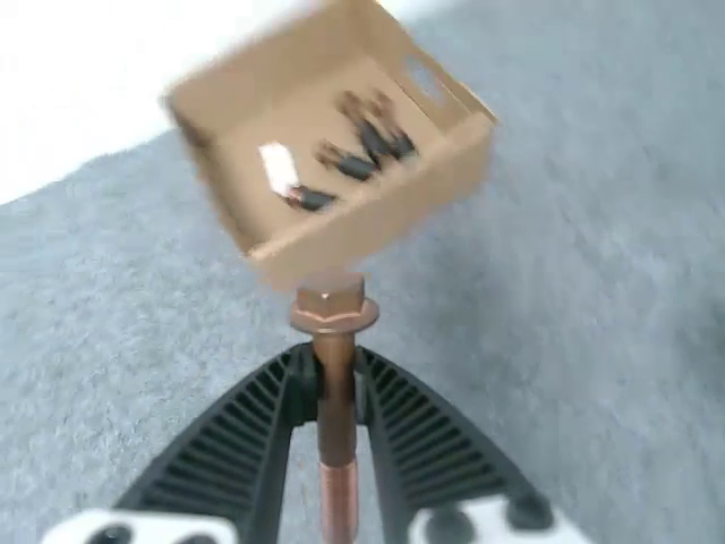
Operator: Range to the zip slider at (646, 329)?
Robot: I can't find the zip slider in this picture.
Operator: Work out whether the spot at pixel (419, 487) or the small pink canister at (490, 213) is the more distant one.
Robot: This image doesn't seem to have a small pink canister in it.
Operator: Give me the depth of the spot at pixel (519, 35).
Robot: About 46.2 cm from the camera.
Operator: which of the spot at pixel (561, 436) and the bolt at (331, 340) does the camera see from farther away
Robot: The spot at pixel (561, 436), by depth.
